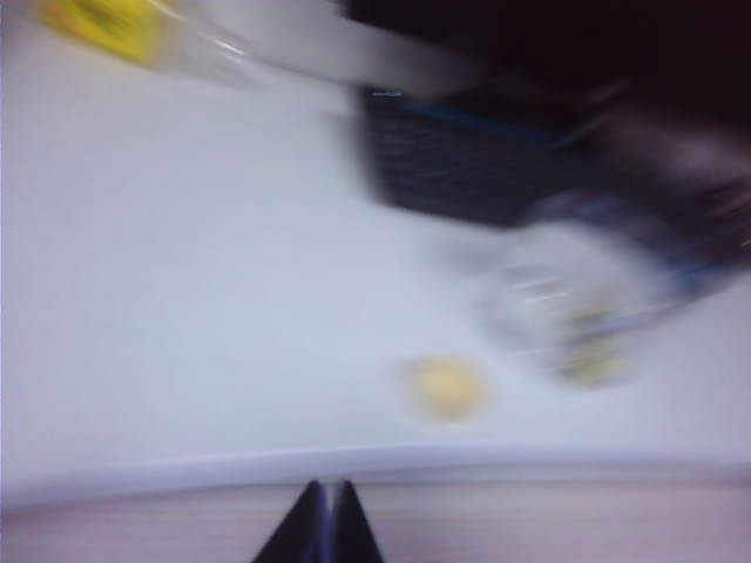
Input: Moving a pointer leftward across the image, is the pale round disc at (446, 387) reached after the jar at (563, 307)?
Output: yes
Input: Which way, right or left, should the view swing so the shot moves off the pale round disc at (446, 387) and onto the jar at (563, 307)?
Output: right
